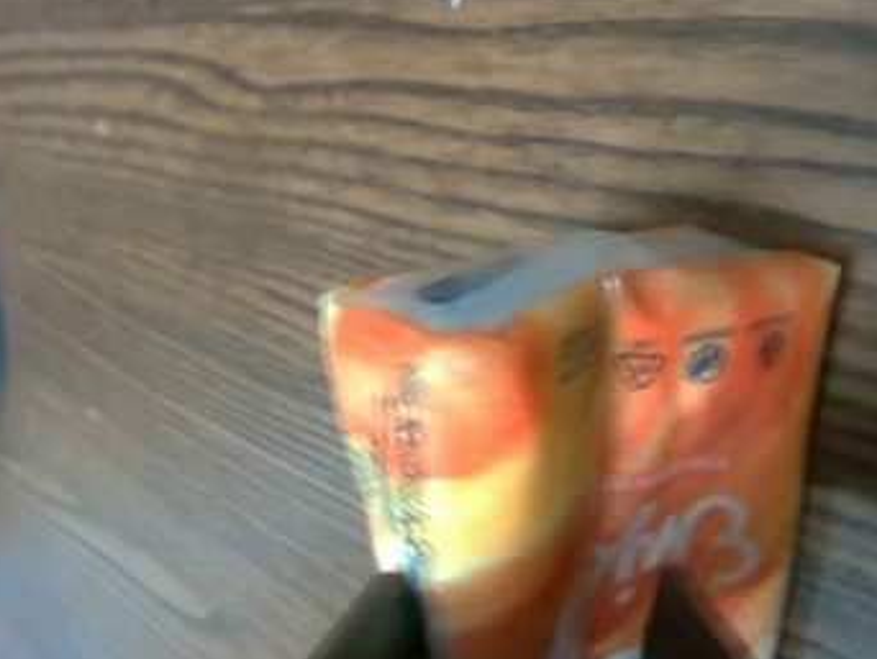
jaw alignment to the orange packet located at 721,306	2.3 cm right and 3.4 cm up
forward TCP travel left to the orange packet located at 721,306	1.1 cm
